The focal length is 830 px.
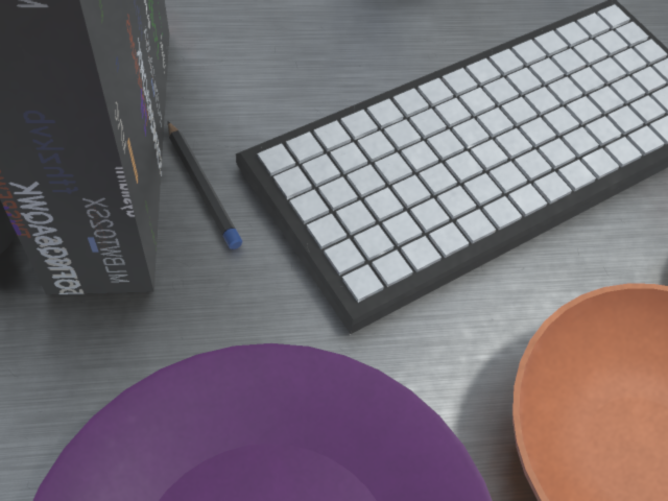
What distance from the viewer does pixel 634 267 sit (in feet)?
1.57

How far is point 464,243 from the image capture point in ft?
1.51

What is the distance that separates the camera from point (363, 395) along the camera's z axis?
41.0 centimetres

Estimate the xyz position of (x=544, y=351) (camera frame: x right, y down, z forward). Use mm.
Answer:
(106, 51, 415)

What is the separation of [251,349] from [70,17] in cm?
18.7

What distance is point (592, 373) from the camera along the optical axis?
433 mm

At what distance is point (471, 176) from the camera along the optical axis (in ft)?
1.60

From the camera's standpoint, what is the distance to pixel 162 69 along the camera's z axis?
1.675 ft

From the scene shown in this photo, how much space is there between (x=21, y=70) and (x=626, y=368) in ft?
1.07

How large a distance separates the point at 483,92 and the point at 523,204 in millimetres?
87

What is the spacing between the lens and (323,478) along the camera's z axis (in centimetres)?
39.9

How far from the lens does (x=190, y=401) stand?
0.41 meters

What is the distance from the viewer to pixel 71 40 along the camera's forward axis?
297 millimetres

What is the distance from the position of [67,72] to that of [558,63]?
0.34m

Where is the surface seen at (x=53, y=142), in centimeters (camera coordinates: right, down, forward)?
(-11.4, -4.4, 34.3)

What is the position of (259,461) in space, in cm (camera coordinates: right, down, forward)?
(-3.6, 10.2, 40.2)
